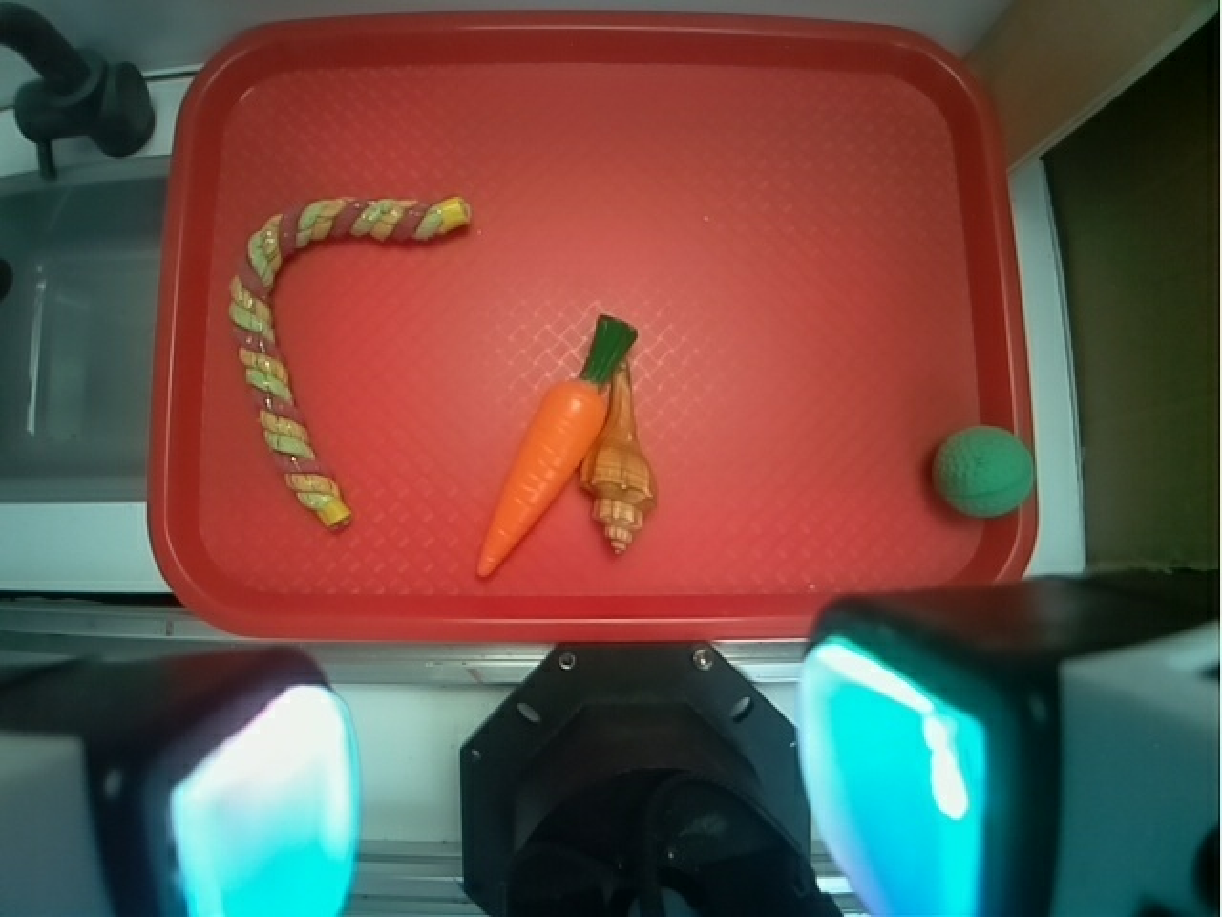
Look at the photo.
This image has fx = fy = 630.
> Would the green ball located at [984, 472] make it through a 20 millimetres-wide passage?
Nope.
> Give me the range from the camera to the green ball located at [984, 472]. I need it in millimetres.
Approximately 261 millimetres.
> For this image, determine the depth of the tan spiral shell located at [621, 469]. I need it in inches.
Approximately 10.5 inches.
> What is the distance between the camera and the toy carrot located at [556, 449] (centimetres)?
Approximately 27.3 centimetres.
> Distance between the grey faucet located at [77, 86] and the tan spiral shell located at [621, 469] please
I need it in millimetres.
Approximately 314 millimetres.
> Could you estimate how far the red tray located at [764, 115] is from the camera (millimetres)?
Approximately 309 millimetres.
